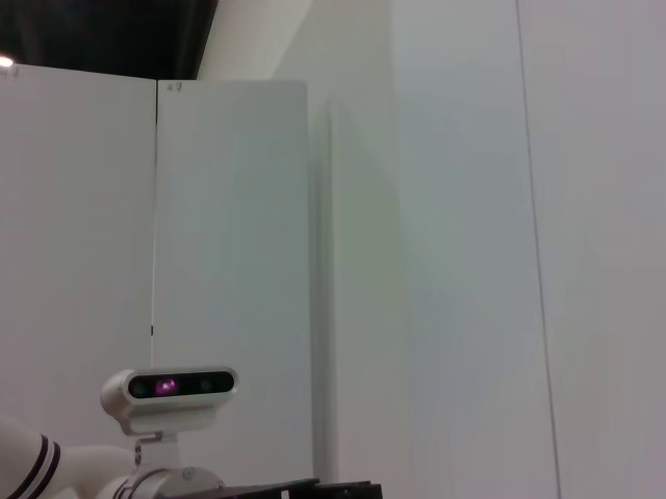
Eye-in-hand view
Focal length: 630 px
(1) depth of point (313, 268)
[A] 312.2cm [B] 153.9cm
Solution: B
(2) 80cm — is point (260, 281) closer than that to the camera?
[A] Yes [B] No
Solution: B
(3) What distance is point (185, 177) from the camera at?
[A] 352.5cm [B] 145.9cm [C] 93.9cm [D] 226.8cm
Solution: B
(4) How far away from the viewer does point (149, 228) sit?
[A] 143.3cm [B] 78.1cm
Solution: A
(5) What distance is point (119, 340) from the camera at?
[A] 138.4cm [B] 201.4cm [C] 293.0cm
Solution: A
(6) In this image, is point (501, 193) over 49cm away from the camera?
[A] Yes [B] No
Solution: A
